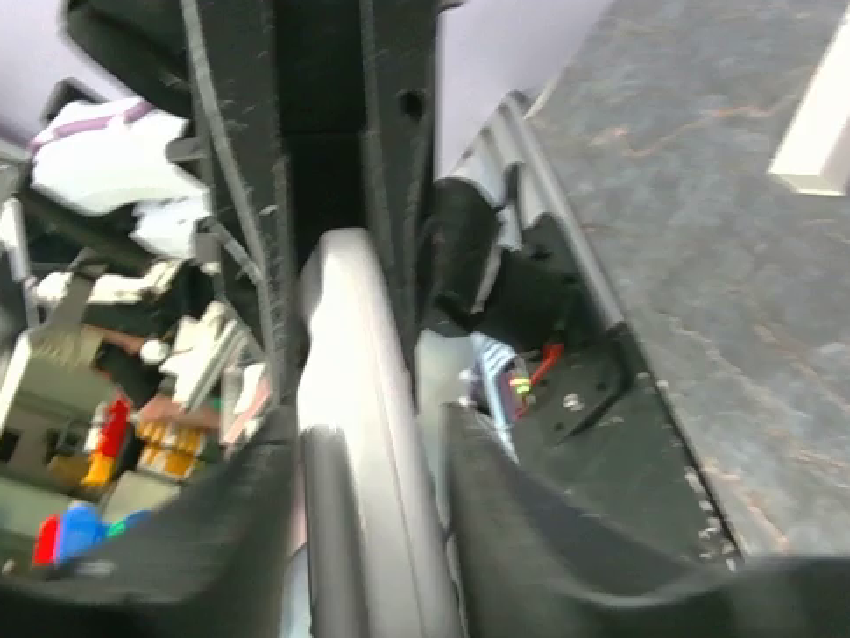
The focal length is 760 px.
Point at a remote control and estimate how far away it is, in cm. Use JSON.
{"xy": [349, 305], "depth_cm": 16.4}
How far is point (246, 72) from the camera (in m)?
0.195
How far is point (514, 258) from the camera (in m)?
0.504
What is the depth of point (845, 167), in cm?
36.3
